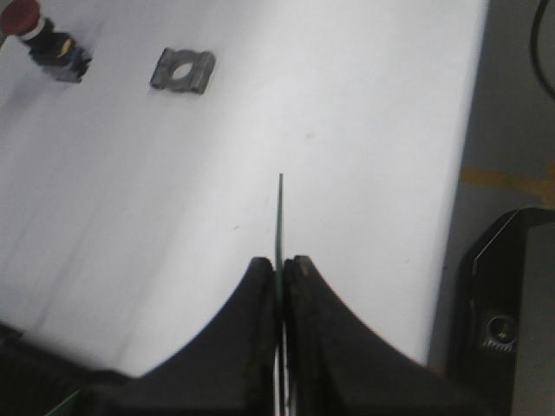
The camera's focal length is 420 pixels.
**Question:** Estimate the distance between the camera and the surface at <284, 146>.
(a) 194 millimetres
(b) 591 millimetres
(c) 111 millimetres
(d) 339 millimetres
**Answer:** d

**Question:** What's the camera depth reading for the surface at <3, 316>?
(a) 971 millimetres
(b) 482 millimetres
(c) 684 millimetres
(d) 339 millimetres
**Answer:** d

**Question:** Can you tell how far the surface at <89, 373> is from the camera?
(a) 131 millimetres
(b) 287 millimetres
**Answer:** b

